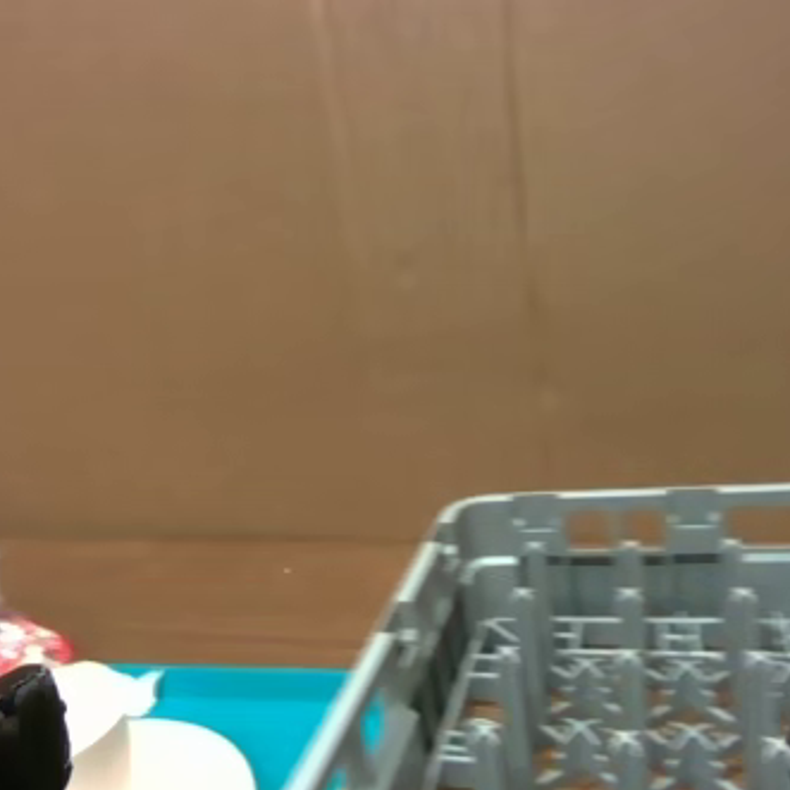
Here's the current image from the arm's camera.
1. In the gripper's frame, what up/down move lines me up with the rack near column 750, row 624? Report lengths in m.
Go 0.215 m down.
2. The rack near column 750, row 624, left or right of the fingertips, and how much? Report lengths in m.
Estimate: 0.182 m to the right.
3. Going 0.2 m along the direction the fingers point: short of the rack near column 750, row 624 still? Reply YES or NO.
YES
